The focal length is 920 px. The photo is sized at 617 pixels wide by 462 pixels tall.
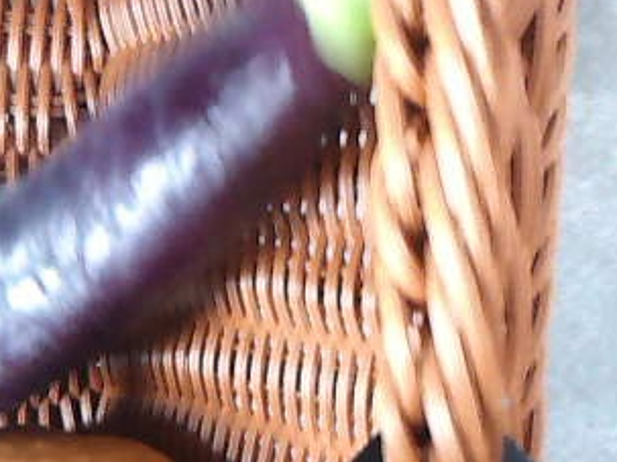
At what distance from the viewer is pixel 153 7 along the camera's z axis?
0.225 metres

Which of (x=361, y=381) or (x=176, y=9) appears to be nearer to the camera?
(x=361, y=381)

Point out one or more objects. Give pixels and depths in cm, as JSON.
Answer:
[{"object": "purple eggplant", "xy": [92, 259], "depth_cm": 17.5}]

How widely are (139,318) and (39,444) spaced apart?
38mm

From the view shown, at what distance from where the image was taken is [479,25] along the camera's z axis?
3.83 inches

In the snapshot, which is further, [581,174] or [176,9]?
[581,174]

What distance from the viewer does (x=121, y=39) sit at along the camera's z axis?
0.767ft

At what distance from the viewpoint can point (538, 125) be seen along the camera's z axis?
121mm

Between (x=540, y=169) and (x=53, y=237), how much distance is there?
96 millimetres

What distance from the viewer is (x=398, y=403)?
0.101 m

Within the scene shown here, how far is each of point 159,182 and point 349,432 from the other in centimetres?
5.8

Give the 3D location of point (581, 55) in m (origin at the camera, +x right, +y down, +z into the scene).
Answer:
(0.096, -0.063, 0.318)

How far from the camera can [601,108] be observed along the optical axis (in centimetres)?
31.1

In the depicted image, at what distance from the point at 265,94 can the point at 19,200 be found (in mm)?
61

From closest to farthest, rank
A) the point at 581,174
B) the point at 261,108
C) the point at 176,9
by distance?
the point at 261,108, the point at 176,9, the point at 581,174

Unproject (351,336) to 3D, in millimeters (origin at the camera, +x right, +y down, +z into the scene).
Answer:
(8, 20, 177)

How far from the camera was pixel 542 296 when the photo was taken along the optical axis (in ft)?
0.425

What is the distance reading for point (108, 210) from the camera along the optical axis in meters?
0.171
